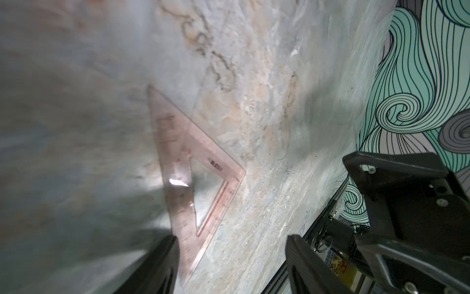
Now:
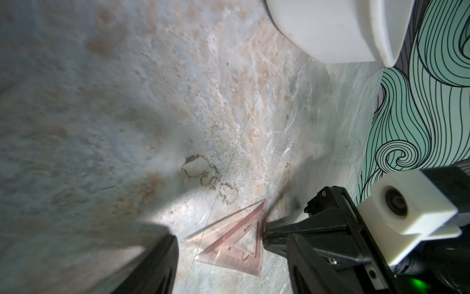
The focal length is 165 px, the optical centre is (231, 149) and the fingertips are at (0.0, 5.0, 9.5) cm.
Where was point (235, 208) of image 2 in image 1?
[232, 102]
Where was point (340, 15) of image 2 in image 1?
out of view
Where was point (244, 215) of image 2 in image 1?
[245, 120]
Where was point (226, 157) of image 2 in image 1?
[219, 10]
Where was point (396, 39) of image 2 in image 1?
out of view
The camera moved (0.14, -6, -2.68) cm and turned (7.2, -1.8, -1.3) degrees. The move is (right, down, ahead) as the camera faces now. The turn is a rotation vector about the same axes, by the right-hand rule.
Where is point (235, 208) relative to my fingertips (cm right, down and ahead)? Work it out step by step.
Same point in image 1: (232, 102)
Lens distortion: small
Corrected for the turn = (232, 102) rotated by (-7.2, 1.8, 1.3) degrees = (238, 124)
Parallax in y = 124 - 208 = -84 px
Pixels from centre = 124 - 149 = -25 px
Depth = (focal length · move down - pixels from centre · move ahead) / parallax = (165 · (-6) - (-25) · (-2.68)) / (-84) = (-990 - 67) / (-84) = -1057 / (-84) = 12.6 cm
Right of the camera ≈ 0.3 cm
Down from the camera ≈ 4.2 cm
Offset = (right, down, depth) - fingertips = (0.3, 4.2, 12.6) - (0.0, 5.0, 9.5) = (0.3, -0.8, 3.1) cm
Is that point where the fingertips would close? no
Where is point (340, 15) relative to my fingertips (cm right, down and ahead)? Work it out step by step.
Same point in image 1: out of view, so can't triangulate
Depth by eye ≈ 9.0 cm
Right of the camera ≈ 6.0 cm
Down from the camera ≈ -6.9 cm
Offset = (right, down, depth) - fingertips = (6.0, -6.9, 9.0) - (0.0, 5.0, 9.5) = (6.0, -11.9, -0.5) cm
Is that point where the fingertips would close? no
